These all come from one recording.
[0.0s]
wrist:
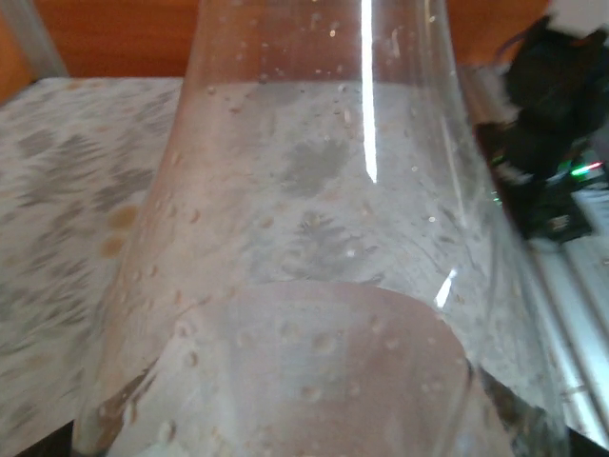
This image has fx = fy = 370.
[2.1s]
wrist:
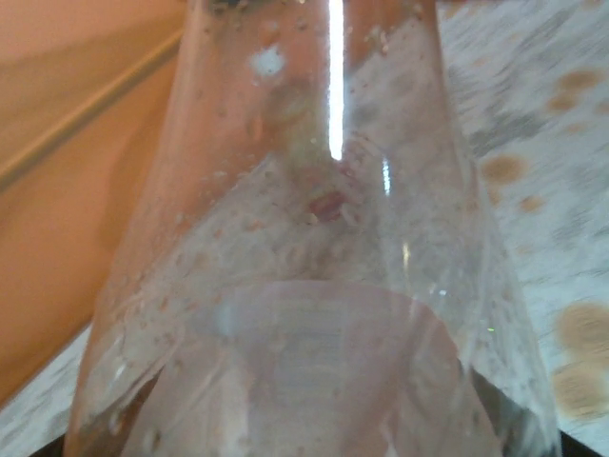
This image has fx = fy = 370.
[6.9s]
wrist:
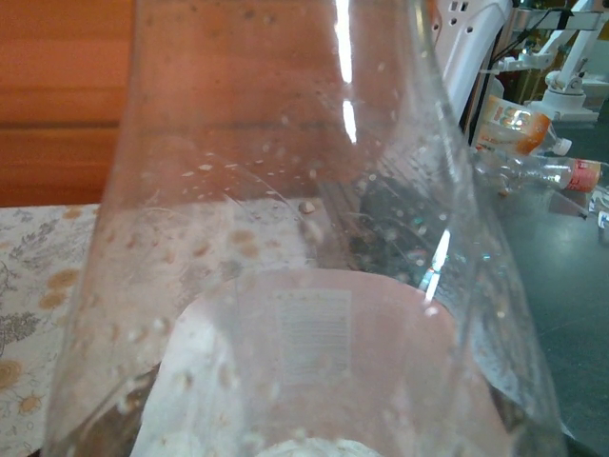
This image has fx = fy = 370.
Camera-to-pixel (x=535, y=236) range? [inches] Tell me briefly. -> Around 23.9 inches.
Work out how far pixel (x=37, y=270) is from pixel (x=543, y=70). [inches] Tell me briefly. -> Straight line: 56.3 inches.
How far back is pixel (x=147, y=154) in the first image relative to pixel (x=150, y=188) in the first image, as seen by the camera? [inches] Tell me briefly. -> The gap is 2.6 inches.
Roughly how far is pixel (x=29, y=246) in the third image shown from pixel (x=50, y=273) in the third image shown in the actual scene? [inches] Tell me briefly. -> My estimate is 3.5 inches.
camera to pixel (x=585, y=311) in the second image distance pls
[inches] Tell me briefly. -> Close to 9.7 inches.
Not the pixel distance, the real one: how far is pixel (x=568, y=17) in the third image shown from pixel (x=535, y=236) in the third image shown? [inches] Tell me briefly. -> ~17.0 inches
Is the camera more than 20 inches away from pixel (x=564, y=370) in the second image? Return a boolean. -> False
